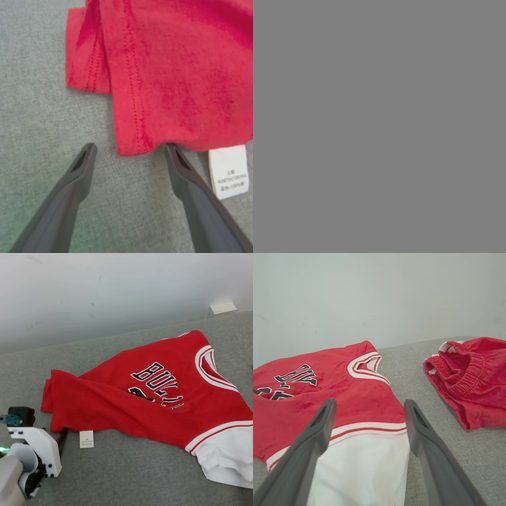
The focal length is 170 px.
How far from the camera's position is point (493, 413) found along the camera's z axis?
18.9 centimetres

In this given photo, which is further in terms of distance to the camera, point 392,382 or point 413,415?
point 392,382

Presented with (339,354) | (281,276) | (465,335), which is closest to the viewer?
(339,354)

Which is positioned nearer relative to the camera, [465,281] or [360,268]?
[360,268]

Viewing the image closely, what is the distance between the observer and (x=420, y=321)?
673mm

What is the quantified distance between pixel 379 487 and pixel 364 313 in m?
0.581

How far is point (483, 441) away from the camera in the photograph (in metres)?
0.184

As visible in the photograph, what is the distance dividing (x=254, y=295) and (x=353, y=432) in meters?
0.607

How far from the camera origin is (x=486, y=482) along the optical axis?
154 mm

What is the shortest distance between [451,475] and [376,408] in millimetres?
141

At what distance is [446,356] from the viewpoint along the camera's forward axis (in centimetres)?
26.8

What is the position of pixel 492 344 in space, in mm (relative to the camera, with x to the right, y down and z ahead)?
(177, -55, 276)

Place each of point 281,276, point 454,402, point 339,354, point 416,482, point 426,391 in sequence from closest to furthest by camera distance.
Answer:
point 416,482 → point 454,402 → point 426,391 → point 339,354 → point 281,276

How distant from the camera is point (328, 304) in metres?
0.582

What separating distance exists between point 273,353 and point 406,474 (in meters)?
0.674

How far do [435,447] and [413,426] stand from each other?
0.051 feet

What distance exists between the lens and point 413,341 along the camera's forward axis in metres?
0.716

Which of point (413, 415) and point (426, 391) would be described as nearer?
point (413, 415)

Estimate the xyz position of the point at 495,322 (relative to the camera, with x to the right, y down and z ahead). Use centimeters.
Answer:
(48.6, -23.9, 73.2)

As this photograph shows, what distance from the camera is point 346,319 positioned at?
2.039 feet

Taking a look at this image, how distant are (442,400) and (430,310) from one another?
0.523m

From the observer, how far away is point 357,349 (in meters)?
0.348

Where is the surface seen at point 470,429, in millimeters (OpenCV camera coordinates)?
(97, 55, 189)
